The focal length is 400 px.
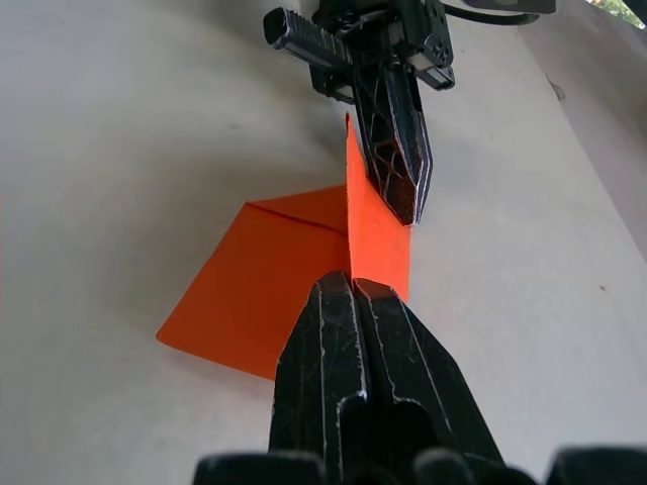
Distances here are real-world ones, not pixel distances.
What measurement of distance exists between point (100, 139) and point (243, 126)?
61mm

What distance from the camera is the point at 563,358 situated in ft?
0.619

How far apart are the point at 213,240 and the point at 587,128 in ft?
1.159

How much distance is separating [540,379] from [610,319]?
81 mm

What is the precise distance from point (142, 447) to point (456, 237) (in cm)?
16.0

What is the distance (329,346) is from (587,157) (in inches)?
13.56

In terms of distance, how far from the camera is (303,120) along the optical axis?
207mm

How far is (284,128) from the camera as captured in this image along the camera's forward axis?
199 millimetres

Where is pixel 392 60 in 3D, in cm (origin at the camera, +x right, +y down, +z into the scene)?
(2.7, -7.2, 15.8)

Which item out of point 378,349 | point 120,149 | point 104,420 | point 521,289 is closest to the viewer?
point 378,349

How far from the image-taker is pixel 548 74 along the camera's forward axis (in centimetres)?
37.6

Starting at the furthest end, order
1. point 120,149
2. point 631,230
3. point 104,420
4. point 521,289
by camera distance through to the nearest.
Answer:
point 631,230 > point 521,289 > point 120,149 > point 104,420

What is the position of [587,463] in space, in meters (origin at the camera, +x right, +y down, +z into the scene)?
(0.028, 0.024, 0.041)

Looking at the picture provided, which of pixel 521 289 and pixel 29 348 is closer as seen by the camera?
pixel 29 348

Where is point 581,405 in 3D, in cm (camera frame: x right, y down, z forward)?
(11.7, 7.5, 17.8)

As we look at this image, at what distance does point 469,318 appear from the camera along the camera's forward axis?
17.6 cm

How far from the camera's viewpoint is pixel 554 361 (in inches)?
7.28

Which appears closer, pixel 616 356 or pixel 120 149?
pixel 120 149

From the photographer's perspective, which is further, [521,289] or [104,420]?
[521,289]

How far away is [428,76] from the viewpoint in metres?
0.180

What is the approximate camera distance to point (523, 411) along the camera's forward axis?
0.532ft

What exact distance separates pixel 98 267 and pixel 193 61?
0.118 meters

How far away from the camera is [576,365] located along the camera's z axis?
0.190m
